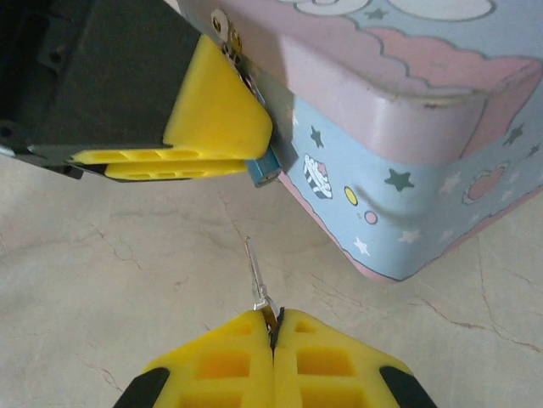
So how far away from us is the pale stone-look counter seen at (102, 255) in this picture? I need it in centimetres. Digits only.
25

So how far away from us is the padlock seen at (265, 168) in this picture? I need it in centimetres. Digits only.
12

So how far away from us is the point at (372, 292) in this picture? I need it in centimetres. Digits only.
17

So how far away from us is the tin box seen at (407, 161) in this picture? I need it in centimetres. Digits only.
7

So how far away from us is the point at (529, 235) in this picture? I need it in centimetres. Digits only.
15

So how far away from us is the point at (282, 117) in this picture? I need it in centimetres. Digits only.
11

